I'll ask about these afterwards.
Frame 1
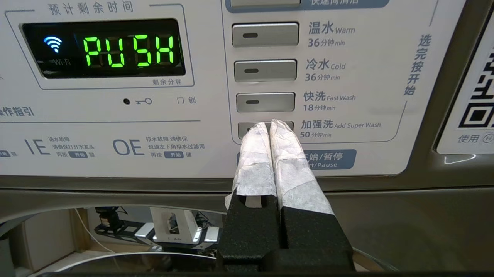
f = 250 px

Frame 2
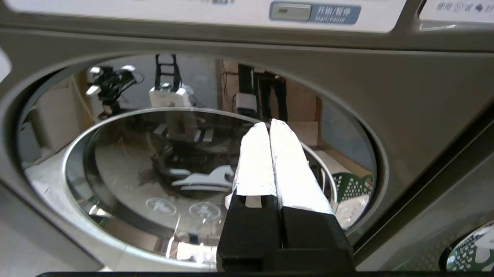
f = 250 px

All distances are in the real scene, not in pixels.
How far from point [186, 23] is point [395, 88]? roughly 7.5 in
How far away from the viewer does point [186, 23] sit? roughly 7.4 in
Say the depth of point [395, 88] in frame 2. roughly 9.0 in
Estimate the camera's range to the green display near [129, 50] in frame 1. roughly 4.7 in
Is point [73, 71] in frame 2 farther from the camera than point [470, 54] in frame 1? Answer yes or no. yes
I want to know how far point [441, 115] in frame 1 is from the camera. roughly 5.4 in
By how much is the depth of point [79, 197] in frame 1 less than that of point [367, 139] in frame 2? 4.2 in
